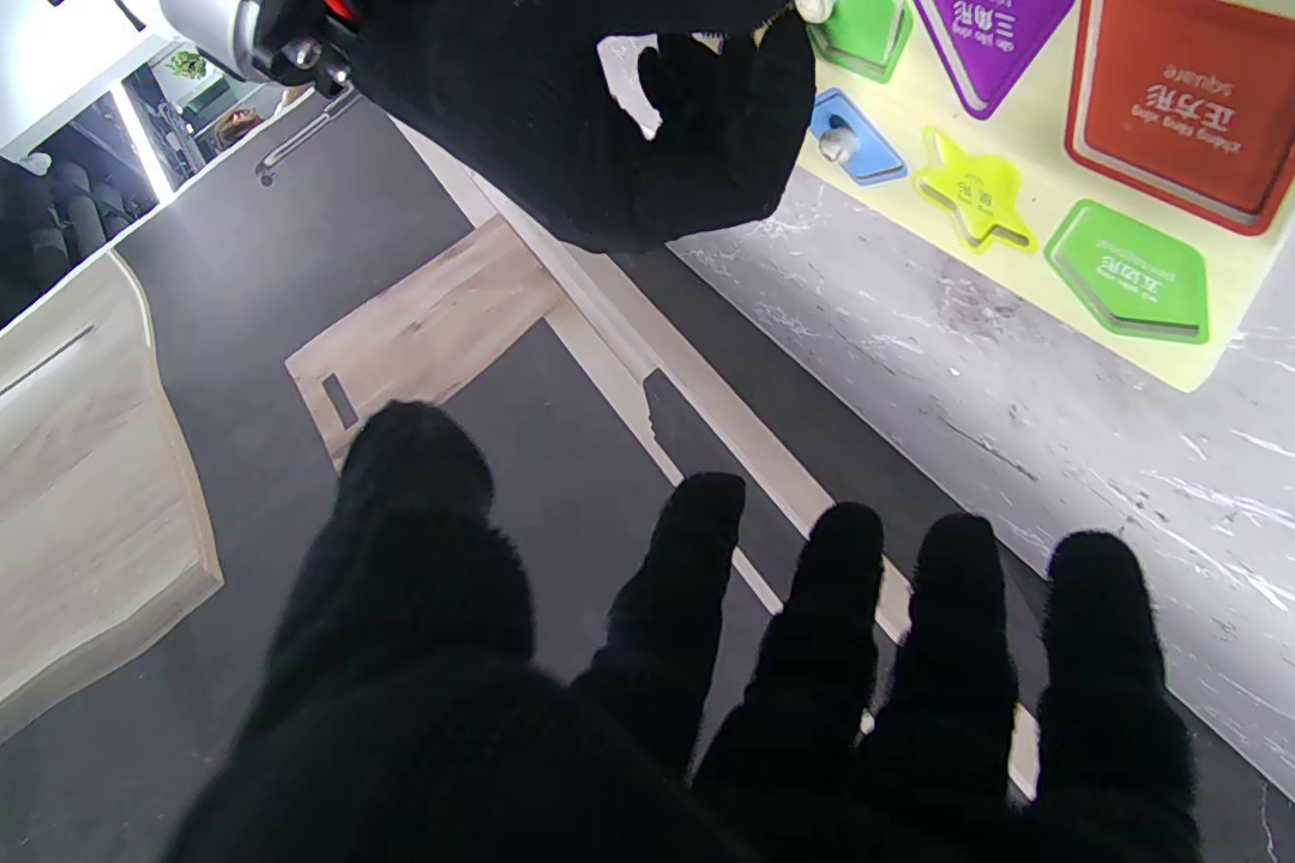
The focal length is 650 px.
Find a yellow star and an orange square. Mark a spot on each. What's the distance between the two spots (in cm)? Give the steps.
Yellow star: pixel (970, 183), depth ≈ 20.8 cm
Orange square: pixel (1205, 76), depth ≈ 12.6 cm
Offset in the image plane ≈ 1.6 cm
Depth offset = 20.8 − 12.6 = 8.2 cm
Straight-line distance = √(offset in the image plane² + depth offset²) = √(1.6² + 8.2²) = 8.4 cm
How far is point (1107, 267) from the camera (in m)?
0.19
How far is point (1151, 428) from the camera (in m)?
0.23
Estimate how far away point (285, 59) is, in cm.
18.9
